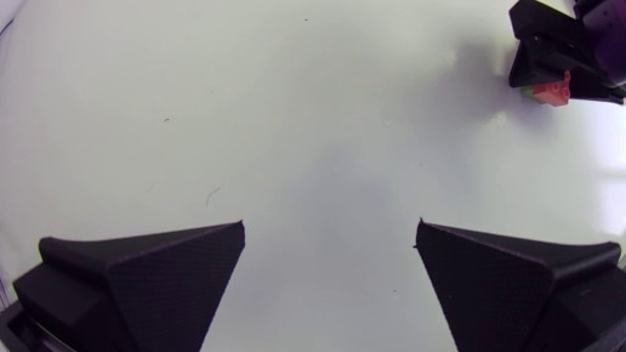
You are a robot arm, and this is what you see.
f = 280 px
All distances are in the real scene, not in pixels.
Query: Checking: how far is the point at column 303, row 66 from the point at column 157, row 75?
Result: 137 millimeters
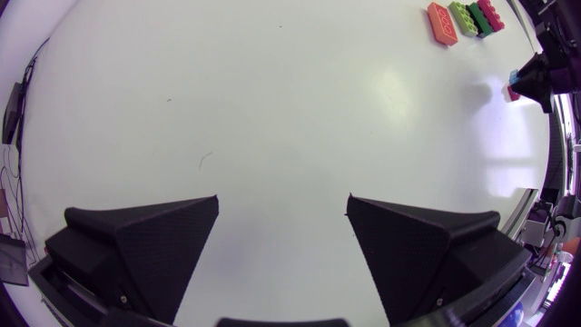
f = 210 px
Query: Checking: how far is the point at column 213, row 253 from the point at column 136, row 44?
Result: 280 millimeters
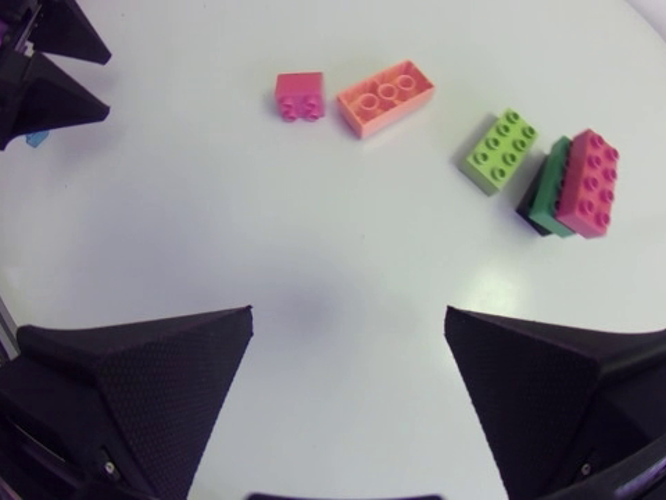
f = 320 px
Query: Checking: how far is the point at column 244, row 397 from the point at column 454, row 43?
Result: 326 millimeters
